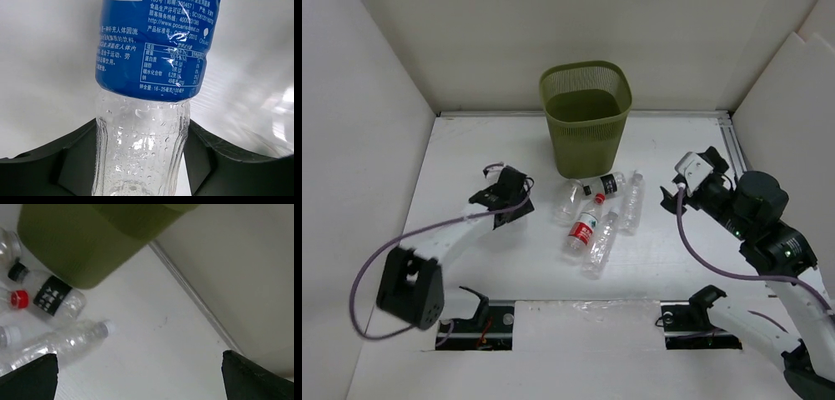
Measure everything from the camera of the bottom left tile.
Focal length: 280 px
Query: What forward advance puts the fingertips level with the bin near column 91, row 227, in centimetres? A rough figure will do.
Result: 29 cm
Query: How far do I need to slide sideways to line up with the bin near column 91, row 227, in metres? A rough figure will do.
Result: left by 0.08 m
